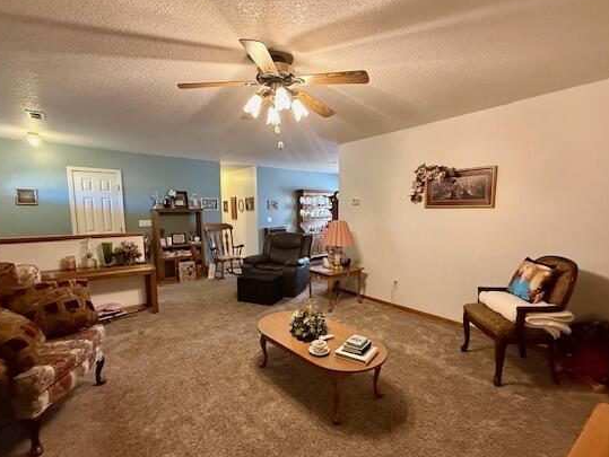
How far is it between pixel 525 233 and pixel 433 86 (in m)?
1.71

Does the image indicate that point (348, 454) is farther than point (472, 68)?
No

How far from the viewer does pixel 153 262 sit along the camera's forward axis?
5.55m

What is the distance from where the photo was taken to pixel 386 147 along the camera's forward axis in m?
4.06

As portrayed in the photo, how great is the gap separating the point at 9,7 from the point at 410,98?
283cm

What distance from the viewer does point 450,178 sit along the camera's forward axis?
133 inches

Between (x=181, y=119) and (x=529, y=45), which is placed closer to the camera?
(x=529, y=45)

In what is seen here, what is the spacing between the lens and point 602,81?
2368 millimetres

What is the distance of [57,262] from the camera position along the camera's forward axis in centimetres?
347

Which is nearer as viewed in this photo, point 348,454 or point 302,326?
point 348,454

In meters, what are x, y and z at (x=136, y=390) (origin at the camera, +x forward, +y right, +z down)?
(2.17, -1.28, 1.25)

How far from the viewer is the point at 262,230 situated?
7149mm

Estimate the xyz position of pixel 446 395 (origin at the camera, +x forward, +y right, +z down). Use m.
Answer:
(2.07, 1.06, 1.25)

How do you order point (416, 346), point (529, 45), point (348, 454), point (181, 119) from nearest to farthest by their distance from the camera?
point (348, 454)
point (529, 45)
point (416, 346)
point (181, 119)

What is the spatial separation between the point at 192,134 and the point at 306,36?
275cm

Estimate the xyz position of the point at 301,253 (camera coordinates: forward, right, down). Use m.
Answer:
(4.72, -0.05, 0.42)

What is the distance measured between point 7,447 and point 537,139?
15.1 feet

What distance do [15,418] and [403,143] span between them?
4.29 m

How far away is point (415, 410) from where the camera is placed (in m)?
1.92

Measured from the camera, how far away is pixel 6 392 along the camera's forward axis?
1.53 m

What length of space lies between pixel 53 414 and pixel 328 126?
12.2ft

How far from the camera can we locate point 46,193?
186 inches

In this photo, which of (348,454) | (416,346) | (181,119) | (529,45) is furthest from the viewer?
(181,119)
